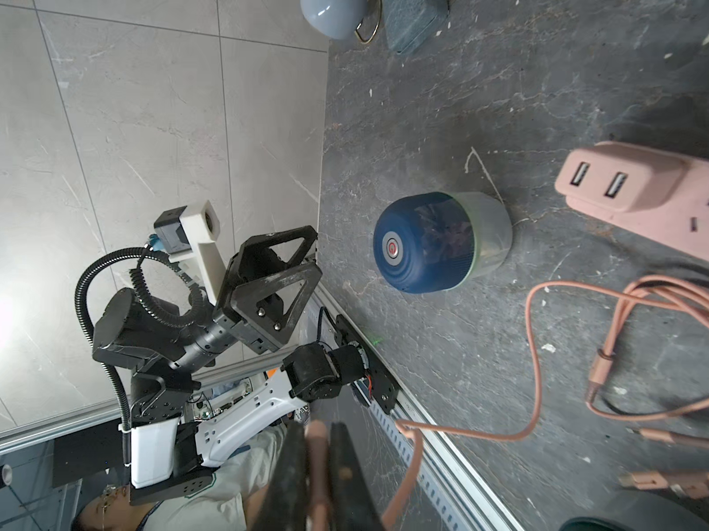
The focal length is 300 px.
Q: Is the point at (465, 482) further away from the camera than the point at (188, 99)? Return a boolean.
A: False
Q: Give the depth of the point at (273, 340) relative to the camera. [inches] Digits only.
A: 10.6
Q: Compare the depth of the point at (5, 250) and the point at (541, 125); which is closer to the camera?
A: point at (541, 125)
